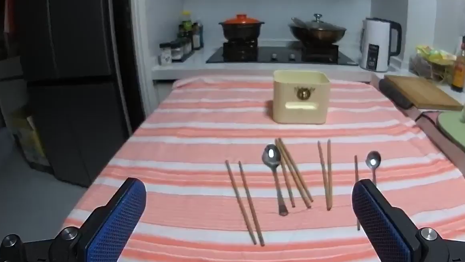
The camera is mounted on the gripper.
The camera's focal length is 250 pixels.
Prompt: Sweeping sideways from the photo's centre, which direction gets you to the edge without ever passing the smaller spoon @ (372, 160), right or left?
Response: left

Prompt: Which direction should the larger spoon @ (270, 158) be nudged, right or left, to bring it sideways toward the smaller spoon @ (372, 160) in the picture?
Response: right

